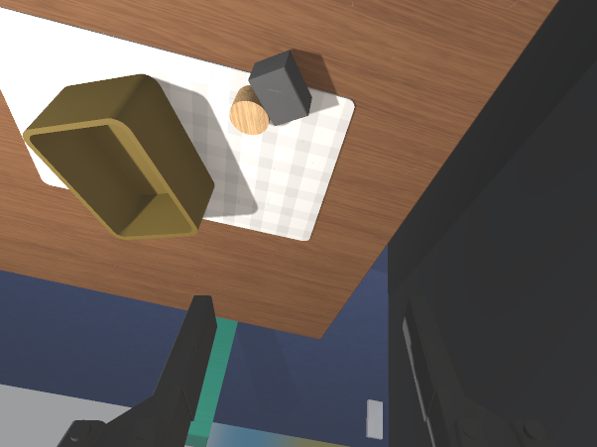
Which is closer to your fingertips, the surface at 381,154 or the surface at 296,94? surface at 296,94
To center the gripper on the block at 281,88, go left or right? left
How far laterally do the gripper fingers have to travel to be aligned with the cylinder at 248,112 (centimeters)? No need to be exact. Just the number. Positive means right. -6
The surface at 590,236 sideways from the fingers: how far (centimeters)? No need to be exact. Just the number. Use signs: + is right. 31
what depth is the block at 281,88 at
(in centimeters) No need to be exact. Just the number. 37
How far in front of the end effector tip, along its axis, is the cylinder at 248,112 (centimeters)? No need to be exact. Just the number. 30
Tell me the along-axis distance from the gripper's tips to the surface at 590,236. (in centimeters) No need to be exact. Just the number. 26
